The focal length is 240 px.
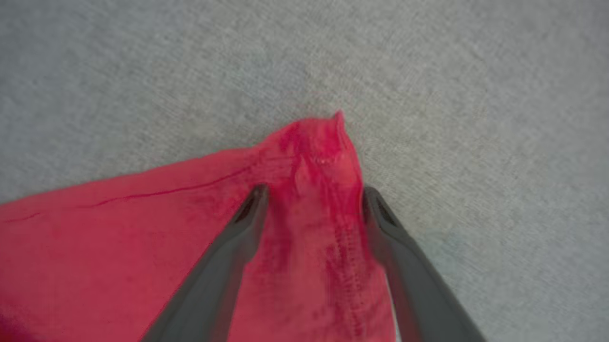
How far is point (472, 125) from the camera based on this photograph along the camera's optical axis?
0.098m

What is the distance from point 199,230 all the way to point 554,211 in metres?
0.167

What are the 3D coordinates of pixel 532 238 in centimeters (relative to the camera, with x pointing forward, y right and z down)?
(11.0, 11.2, 3.4)

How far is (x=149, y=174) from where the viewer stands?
0.093 meters

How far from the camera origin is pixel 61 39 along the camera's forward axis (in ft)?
0.271

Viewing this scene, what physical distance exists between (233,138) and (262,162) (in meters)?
0.015

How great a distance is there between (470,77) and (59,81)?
16.3 cm

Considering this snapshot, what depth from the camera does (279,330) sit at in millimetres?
109

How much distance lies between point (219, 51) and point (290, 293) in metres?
0.106

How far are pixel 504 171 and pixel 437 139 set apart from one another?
0.036 metres

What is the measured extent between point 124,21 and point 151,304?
117 millimetres

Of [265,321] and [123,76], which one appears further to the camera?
[265,321]

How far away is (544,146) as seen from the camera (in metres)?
0.103

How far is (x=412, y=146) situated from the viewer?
9.8 cm

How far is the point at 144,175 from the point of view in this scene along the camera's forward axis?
0.093 m

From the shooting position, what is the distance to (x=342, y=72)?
0.298ft

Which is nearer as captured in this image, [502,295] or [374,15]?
[374,15]

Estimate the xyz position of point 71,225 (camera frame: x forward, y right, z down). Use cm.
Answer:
(9.5, -9.9, 2.4)

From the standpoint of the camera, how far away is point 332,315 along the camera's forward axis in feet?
0.360

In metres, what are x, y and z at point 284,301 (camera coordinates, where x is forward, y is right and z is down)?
(0.108, -0.009, 0.061)
